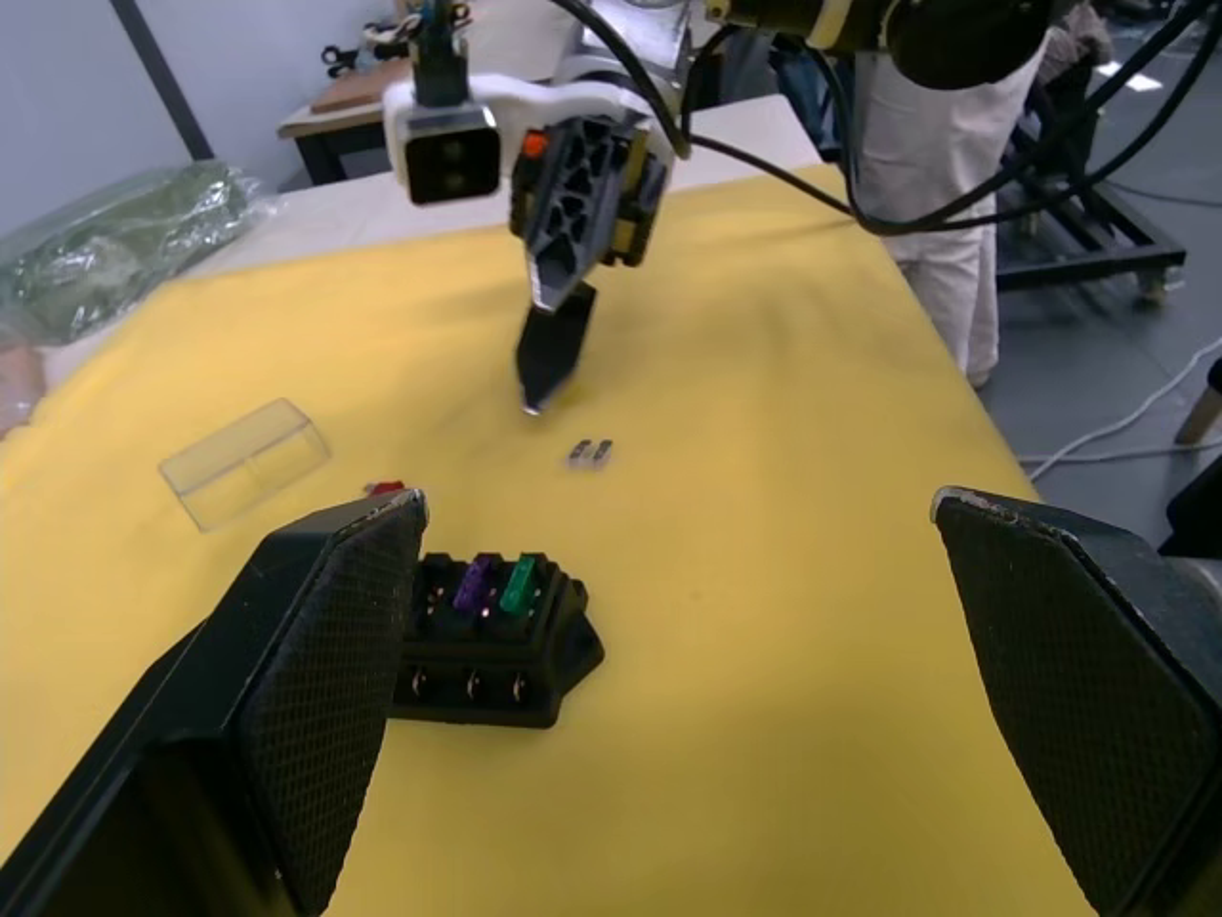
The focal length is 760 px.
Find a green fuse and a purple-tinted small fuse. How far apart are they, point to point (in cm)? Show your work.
Green fuse: pixel (516, 600), depth ≈ 21.8 cm
Purple-tinted small fuse: pixel (468, 600), depth ≈ 22.3 cm
Gap in the image plane ≈ 1.5 cm
Depth gap = 22.3 − 21.8 = 0.5 cm
Total distance = √(gap in the image plane² + depth gap²) = √(1.5² + 0.5²) = 1.6 cm
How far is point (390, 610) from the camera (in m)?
0.087
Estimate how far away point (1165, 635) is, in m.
0.062
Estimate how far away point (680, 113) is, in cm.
33.0
